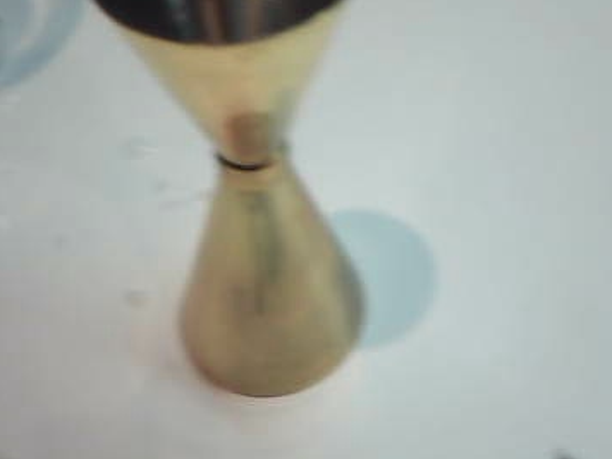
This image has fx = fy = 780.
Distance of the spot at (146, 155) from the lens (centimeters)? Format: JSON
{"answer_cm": 25.5}
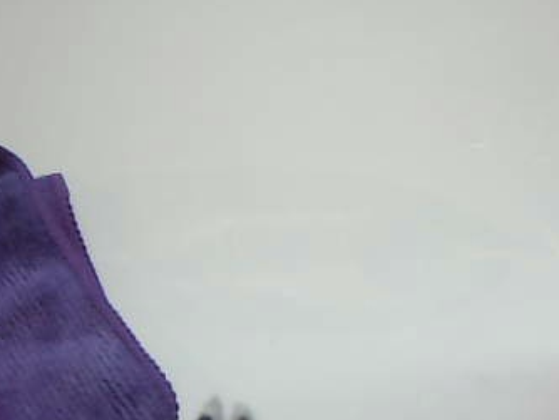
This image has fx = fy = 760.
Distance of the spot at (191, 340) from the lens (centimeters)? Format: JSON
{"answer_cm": 24.8}
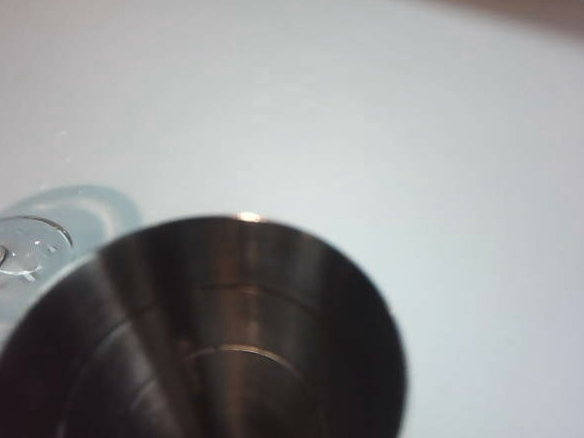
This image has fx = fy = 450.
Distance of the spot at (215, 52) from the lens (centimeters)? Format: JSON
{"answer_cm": 34.7}
